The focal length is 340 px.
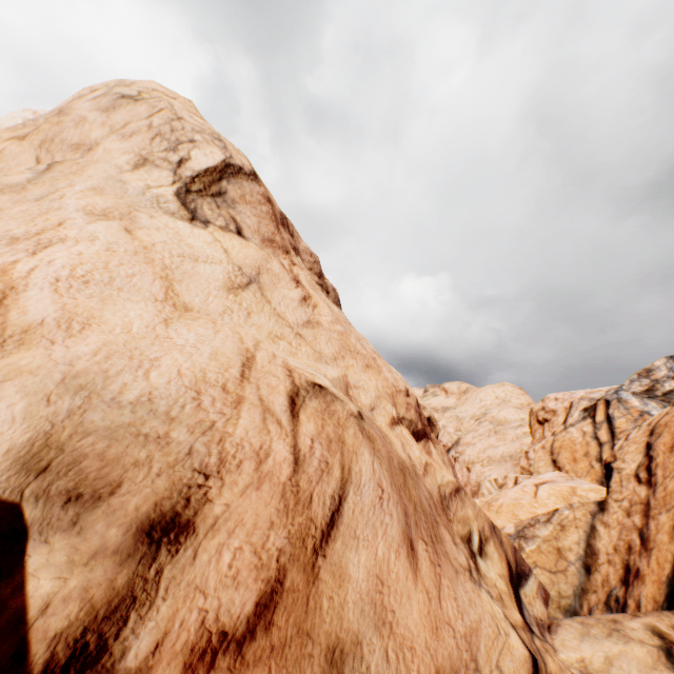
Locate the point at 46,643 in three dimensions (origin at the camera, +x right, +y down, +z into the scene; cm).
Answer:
(-175, 185, 204)

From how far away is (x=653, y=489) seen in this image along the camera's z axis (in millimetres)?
12867

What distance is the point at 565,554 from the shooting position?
1548 centimetres

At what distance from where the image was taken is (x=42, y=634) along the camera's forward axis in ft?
6.72

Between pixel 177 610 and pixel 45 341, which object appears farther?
pixel 45 341

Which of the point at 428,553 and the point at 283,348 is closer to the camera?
the point at 428,553

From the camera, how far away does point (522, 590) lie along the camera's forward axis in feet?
24.3

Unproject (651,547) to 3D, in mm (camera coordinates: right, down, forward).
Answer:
(10625, 7101, 11391)

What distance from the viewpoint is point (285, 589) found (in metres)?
2.97

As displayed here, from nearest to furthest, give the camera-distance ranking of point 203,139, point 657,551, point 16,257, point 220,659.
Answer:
point 220,659
point 16,257
point 203,139
point 657,551

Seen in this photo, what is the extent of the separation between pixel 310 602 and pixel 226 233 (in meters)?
6.35

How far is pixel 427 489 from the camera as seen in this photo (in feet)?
18.2

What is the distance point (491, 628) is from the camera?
14.2 ft

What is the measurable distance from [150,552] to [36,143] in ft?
30.5

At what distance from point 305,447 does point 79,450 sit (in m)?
2.13

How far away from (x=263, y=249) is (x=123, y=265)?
11.0 ft

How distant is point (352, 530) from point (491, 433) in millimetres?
36235

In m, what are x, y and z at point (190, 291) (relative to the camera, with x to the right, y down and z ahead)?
(-2.28, -0.71, 5.23)

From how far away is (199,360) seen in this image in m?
3.89

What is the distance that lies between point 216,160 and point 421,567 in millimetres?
9164

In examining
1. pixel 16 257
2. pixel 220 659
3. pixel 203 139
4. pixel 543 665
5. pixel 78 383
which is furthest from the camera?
pixel 203 139

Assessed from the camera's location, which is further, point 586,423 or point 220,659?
point 586,423

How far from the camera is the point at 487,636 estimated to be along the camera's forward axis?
420cm
